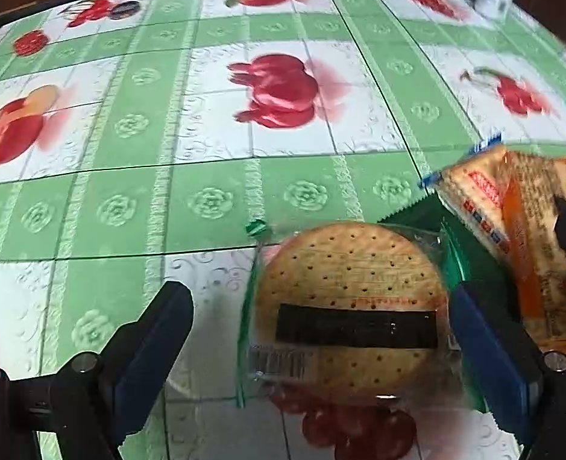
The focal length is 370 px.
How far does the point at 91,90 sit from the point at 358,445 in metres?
0.282

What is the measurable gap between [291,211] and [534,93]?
0.866 ft

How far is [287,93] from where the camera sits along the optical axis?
0.795ft

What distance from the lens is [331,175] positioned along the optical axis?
0.202 metres

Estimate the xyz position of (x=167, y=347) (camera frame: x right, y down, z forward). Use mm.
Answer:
(-32, 33, 95)

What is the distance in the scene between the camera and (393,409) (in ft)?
0.435

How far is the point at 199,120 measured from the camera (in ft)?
0.738

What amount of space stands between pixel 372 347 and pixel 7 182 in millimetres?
231

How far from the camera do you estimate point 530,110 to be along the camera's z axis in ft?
0.821

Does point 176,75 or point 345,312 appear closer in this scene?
point 345,312

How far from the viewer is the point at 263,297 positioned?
139 millimetres

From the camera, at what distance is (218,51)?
0.892 feet

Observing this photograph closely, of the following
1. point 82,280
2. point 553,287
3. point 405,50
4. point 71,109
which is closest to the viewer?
point 553,287

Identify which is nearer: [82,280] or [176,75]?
[82,280]

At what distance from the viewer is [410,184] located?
7.91 inches

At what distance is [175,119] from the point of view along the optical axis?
22.5 centimetres

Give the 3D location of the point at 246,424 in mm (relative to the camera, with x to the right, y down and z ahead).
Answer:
(-16, 76, 130)

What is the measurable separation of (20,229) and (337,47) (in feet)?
0.889

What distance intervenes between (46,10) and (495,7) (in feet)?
1.889

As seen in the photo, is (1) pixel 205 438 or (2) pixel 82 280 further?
(2) pixel 82 280

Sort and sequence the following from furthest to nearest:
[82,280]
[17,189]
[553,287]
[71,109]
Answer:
[71,109], [17,189], [82,280], [553,287]

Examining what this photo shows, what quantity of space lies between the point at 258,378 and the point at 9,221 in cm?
17.0

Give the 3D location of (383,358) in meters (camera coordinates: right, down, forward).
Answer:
(0.034, 0.046, 0.124)
